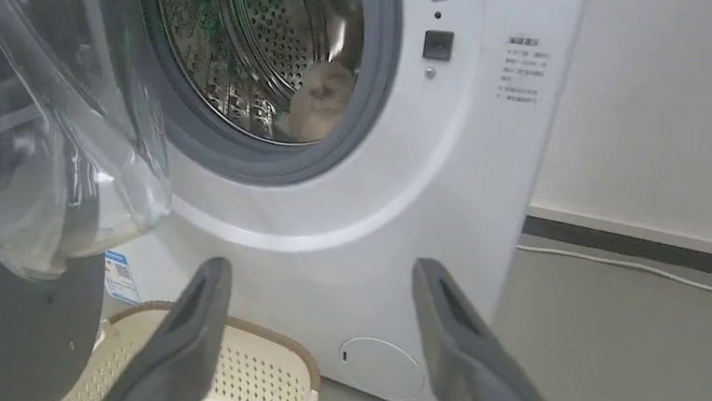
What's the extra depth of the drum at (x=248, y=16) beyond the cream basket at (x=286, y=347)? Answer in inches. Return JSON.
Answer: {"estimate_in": 11.8}
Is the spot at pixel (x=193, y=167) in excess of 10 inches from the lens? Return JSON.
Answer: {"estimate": true}
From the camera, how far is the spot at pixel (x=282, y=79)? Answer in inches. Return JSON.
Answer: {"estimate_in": 34.5}
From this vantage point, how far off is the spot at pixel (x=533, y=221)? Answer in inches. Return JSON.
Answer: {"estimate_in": 38.9}
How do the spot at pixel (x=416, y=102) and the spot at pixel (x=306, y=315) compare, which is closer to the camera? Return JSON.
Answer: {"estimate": "spot at pixel (x=416, y=102)"}
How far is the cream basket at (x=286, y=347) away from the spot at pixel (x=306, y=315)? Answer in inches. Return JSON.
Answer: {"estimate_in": 2.4}
